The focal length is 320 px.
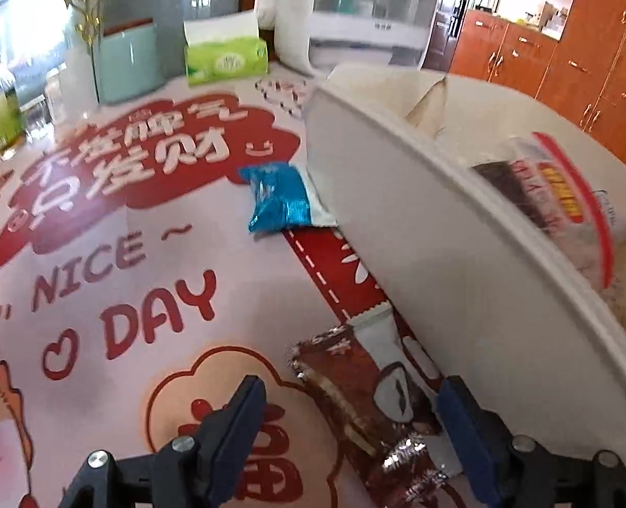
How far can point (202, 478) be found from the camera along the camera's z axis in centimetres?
6.0

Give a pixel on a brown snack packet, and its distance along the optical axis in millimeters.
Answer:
(366, 407), 112 millimeters

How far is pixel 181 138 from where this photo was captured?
0.288 meters

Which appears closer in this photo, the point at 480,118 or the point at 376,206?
the point at 376,206

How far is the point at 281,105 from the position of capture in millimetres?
355

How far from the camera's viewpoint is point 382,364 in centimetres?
12.7

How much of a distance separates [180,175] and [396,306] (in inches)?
7.67

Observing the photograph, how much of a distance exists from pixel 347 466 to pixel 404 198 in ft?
0.351

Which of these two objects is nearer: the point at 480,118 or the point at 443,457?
the point at 443,457

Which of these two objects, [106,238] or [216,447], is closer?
[216,447]

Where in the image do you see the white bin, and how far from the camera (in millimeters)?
(454, 262), 99 millimeters

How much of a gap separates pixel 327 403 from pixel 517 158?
0.132 metres

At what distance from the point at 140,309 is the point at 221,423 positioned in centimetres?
9.7

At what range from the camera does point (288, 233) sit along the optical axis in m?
0.191

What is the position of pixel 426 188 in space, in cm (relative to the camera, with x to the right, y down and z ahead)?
(3.8, -2.3, 10.2)

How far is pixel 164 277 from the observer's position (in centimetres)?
16.4

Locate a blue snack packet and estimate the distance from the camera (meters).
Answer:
(277, 198), 0.180 meters

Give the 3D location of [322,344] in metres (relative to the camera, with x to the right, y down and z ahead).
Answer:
(0.004, 0.039, 0.132)

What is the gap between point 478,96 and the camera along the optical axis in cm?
23.0

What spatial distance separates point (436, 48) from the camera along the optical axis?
2.329 m
